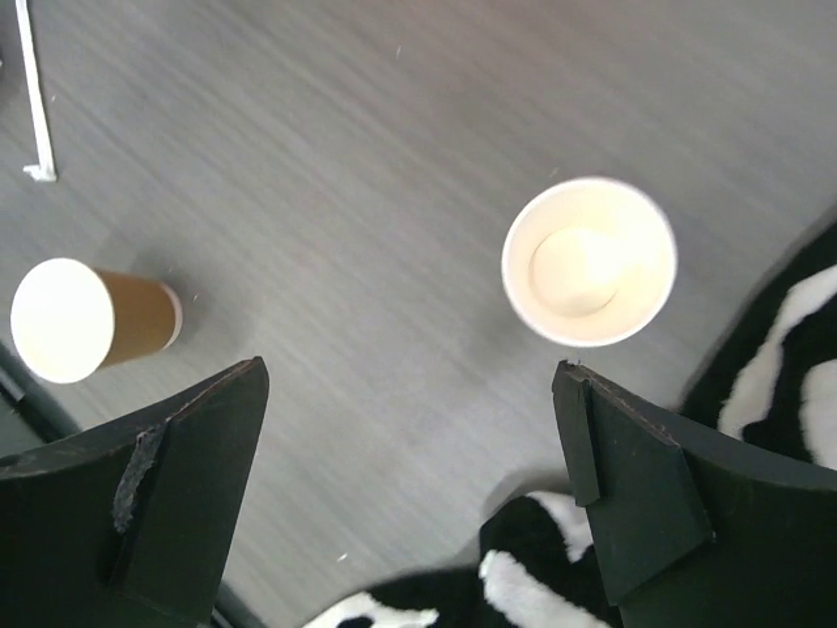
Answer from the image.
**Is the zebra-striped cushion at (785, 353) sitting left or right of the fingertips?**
Right.

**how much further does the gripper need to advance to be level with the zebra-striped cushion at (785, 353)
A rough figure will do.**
Approx. 10 cm.

